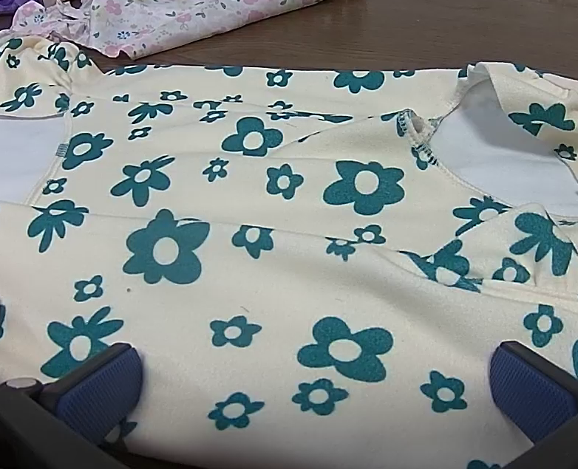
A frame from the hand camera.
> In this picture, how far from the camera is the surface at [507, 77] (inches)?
8.6
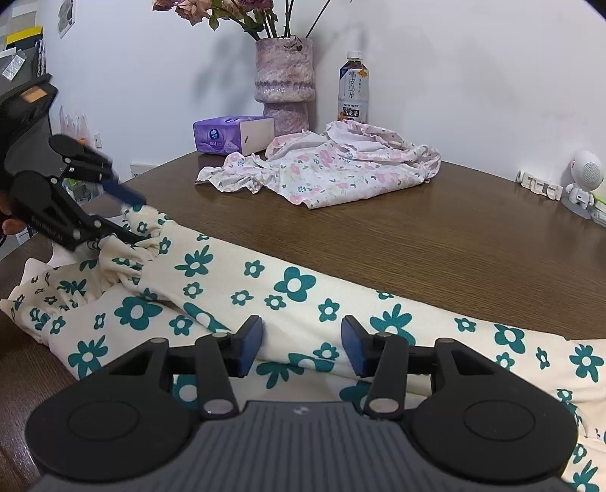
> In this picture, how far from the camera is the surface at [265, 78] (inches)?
19.6
